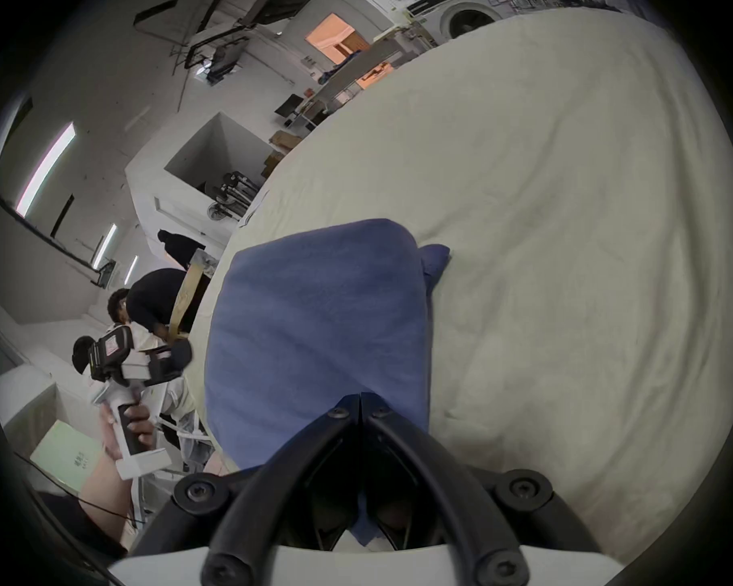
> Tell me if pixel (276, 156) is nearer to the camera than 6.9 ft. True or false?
false
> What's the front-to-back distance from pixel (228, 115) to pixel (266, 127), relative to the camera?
2.2 ft
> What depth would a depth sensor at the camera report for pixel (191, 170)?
13.8 ft
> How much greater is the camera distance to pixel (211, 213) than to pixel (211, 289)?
9.0 ft
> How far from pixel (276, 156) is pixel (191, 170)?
8.0 ft
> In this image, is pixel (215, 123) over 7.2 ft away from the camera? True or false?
true
